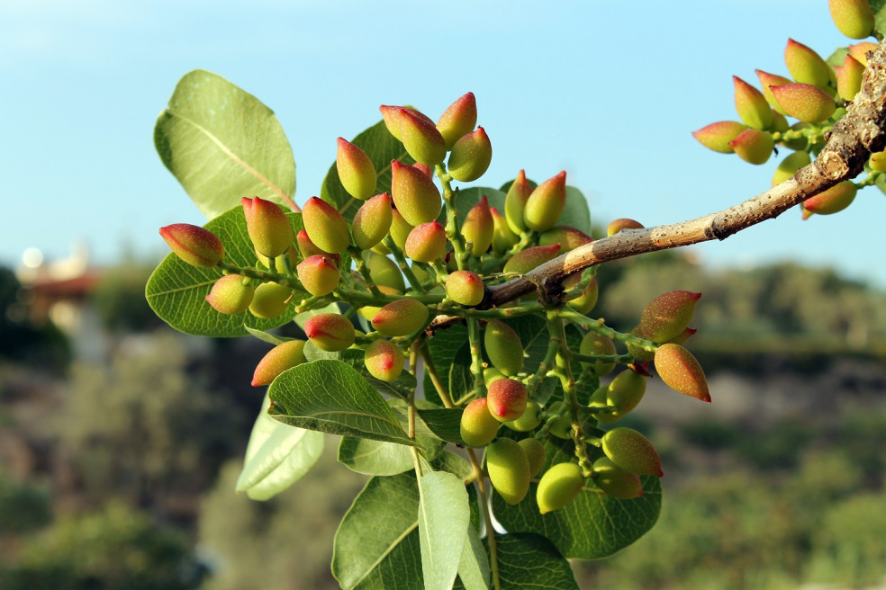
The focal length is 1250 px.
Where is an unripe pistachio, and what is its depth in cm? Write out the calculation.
Location: (508, 469)
Endpoints: (500, 438), (517, 503)
Span in the image = √((517 - 500)² + (503 - 438)²) = 67 px
Actual span ≈ 2.1 cm
Distance from the camera = focal length × actual span / span in the image = 1250 × 2.1 / 67 = 39.2 cm
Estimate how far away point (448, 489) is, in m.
0.386
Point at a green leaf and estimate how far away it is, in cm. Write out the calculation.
Location: (584, 516)
Endpoints: (494, 511), (656, 518)
Span in the image = √((656 - 494)² + (518 - 511)²) = 162 px
Actual span ≈ 6.0 cm
Distance from the camera = focal length × actual span / span in the image = 1250 × 6.0 / 162 = 46.3 cm
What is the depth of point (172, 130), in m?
0.494
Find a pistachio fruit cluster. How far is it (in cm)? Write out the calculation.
Location: (453, 281)
Endpoints: (241, 201), (709, 398)
Span in the image = √((709 - 241)² + (398 - 201)²) = 508 px
Actual span ≈ 16.5 cm
Distance from the camera = focal length × actual span / span in the image = 1250 × 16.5 / 508 = 40.6 cm
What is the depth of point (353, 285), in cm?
40.8
